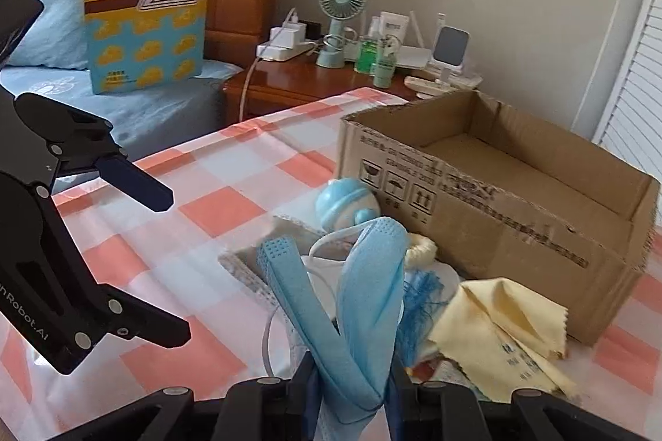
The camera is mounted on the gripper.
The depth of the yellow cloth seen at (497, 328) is 0.262 m.
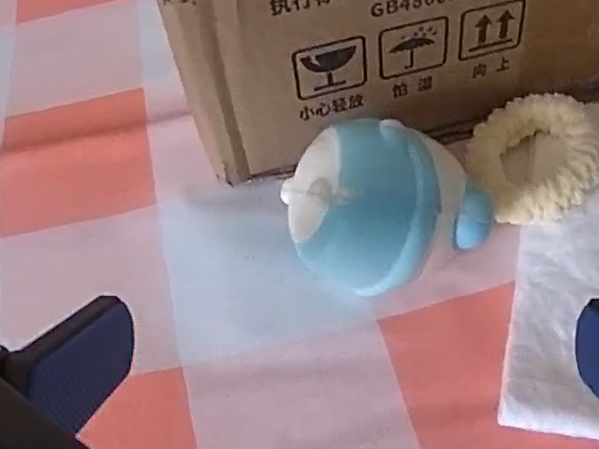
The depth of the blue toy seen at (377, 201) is 0.175 m.
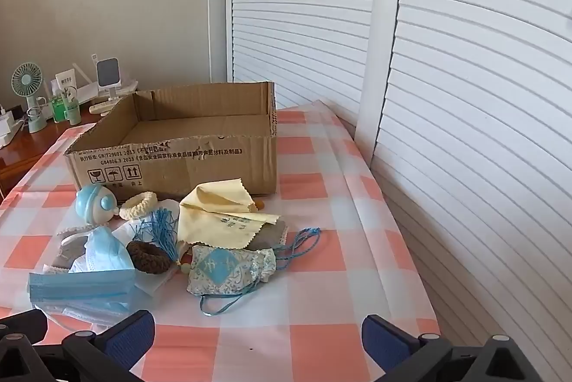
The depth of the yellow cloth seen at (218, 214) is 0.329 m.
